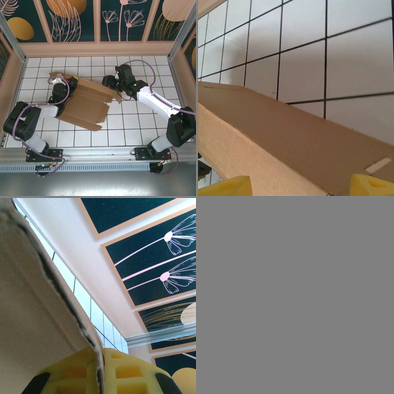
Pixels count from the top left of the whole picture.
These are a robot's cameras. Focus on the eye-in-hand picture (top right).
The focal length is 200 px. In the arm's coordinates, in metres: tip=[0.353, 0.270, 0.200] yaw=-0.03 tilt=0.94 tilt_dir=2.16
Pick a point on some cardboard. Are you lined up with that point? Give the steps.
Cardboard: pixel (286, 160)
Spot straight below the gripper: (338, 180)
Offset right in the picture ≈ -0.035 m
Offset up in the picture ≈ 0.012 m
Picture right, in the arm's axes = (cos(yaw), sin(yaw)) = (cos(-0.03), sin(-0.03)) = (1.000, -0.030)
Picture up, in the arm's axes = (-sin(yaw), cos(yaw)) = (0.030, 1.000)
Move = offset right × picture right + offset up × picture up = -0.035 × (1.000, -0.030) + 0.012 × (0.030, 1.000) = (-0.035, 0.013) m
New position = tip + move = (0.353, 0.270) + (-0.035, 0.013) = (0.318, 0.283) m
Distance to move = √((-0.035)² + 0.013²) = 0.037 m
Lined up (within 0.02 m)? 0.037 ≥ 0.02, so no
